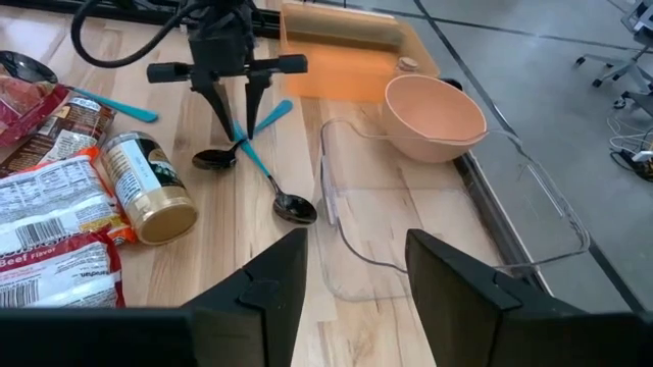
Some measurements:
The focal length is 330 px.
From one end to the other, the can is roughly 12cm.
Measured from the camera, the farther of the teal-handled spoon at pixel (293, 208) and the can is the teal-handled spoon.
